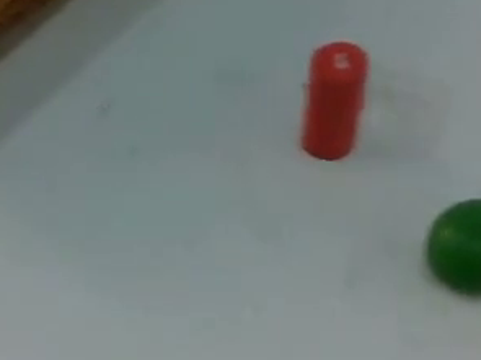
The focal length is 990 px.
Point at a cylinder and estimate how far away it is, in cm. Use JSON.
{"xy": [330, 116], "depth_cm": 50.0}
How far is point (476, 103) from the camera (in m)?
0.547
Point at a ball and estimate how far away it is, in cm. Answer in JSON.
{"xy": [475, 241], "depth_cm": 44.3}
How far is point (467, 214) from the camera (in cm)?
45.0
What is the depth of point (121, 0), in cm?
61.9
